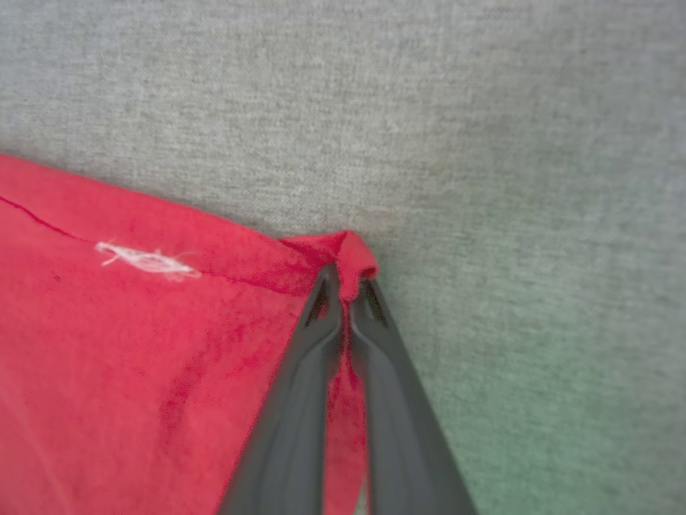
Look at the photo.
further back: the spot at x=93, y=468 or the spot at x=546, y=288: spot at x=93, y=468
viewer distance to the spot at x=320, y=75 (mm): 90
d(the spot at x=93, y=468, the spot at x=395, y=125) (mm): 143
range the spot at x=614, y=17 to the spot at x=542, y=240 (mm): 54
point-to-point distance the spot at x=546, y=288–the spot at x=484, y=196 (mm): 27
